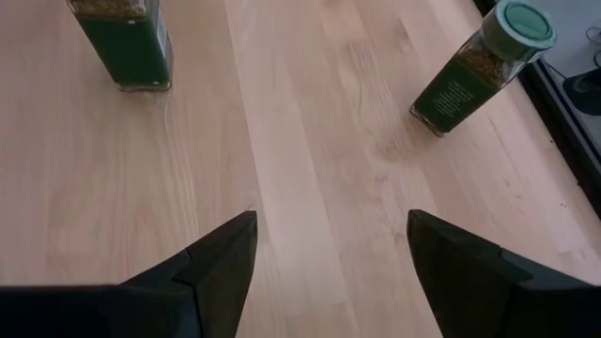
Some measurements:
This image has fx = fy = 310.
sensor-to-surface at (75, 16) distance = 18.1 centimetres
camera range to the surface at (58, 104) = 22.9 centimetres
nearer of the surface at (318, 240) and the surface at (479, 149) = the surface at (318, 240)
